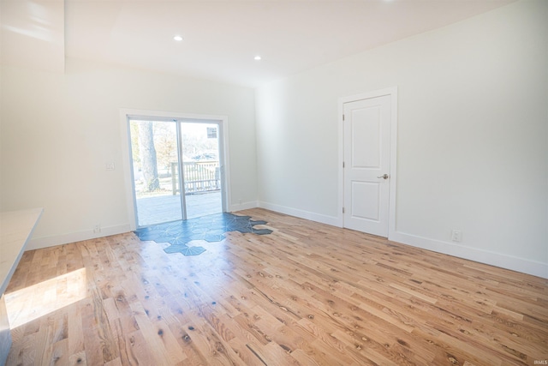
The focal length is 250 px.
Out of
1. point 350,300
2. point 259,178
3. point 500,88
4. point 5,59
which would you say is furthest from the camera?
point 259,178

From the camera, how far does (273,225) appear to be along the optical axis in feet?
15.3

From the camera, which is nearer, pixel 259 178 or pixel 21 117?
pixel 21 117

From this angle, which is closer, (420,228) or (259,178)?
(420,228)

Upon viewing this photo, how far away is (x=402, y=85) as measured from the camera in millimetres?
3461

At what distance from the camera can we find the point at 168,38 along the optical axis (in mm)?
3201

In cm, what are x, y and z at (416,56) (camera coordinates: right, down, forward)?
(185, -165, 330)

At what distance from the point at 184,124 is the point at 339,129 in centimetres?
303

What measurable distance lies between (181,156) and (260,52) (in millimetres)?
2545

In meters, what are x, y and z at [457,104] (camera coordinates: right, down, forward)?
(2.17, -0.93, 3.01)

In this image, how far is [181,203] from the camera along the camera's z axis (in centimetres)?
520

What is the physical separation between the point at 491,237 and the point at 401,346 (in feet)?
6.71

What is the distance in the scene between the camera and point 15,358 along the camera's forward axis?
5.53ft

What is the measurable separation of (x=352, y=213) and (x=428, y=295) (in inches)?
78.2

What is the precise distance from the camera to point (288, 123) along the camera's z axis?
5.22 metres

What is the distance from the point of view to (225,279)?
2715 millimetres

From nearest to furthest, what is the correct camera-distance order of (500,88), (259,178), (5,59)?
(500,88) < (5,59) < (259,178)

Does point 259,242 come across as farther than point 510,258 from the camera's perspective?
Yes

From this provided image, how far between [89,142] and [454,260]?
17.8 ft

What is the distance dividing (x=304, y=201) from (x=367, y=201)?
138 centimetres

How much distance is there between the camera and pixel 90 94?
4.00 metres

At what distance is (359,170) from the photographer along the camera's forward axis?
4070mm

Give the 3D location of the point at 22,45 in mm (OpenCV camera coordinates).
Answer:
(-2800, -1536, 2830)
